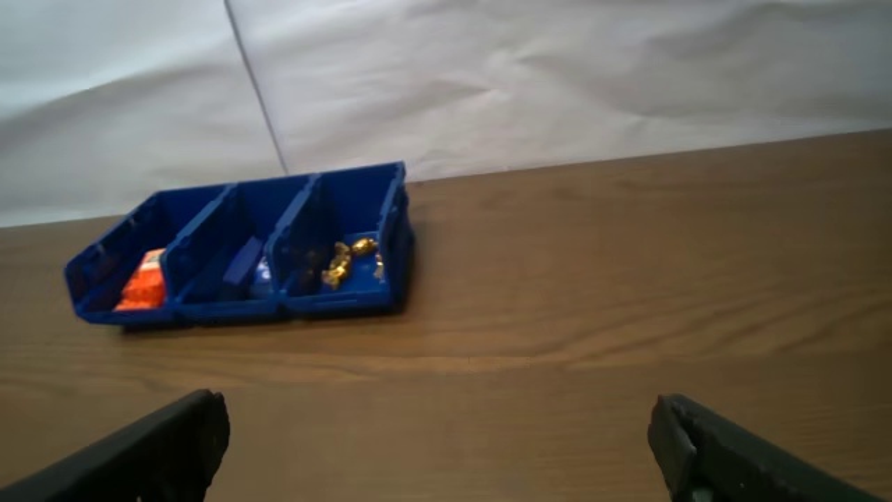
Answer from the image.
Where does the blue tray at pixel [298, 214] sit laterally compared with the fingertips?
5.6 inches left
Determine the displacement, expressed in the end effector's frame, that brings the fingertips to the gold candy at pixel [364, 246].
3.6 inches left / 5.8 inches down / 14.1 inches forward
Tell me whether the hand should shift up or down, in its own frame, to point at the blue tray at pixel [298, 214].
down
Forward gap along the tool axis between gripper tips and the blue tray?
~12.6 inches
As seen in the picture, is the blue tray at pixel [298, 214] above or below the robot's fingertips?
above
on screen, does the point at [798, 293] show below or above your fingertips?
above
